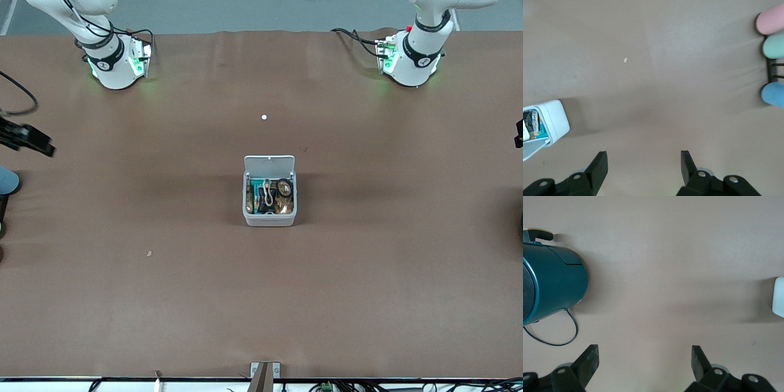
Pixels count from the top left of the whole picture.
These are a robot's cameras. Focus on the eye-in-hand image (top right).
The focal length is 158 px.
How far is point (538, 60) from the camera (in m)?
0.587
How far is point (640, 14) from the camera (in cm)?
52.5
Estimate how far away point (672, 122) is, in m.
0.609
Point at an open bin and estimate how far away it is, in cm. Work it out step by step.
Location: (553, 120)
Opposite edges: (536, 104), (547, 146)
Size in the image = sqrt((547 - 536)^2 + (146 - 104)^2) = 43 px
Actual size ≈ 14.7 cm
Depth = focal length * actual size / size in the image = 158 * 14.7 / 43 = 54.0 cm
